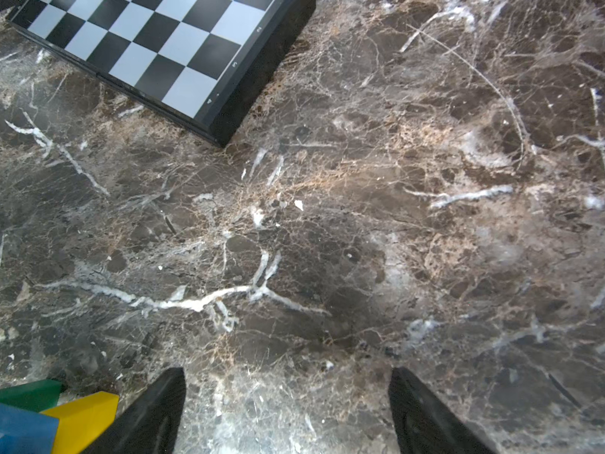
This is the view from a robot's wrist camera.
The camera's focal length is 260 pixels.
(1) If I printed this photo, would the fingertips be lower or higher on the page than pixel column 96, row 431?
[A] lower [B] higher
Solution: B
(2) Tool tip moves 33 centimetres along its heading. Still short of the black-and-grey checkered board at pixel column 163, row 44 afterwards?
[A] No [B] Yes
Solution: A
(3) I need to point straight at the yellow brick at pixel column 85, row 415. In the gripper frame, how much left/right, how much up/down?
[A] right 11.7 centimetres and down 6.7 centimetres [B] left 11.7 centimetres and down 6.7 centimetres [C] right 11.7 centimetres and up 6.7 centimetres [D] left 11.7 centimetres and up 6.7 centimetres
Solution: B
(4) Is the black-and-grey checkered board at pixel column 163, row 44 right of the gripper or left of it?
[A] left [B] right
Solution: A
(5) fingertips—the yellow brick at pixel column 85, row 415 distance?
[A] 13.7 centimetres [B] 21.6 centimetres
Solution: A
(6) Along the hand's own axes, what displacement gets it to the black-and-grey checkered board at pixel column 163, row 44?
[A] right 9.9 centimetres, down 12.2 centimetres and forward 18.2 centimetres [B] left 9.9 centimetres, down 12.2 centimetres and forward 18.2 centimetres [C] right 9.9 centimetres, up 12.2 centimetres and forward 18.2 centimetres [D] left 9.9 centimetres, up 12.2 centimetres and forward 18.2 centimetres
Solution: D
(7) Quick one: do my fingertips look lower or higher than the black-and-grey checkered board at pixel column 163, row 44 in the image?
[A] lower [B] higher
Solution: A
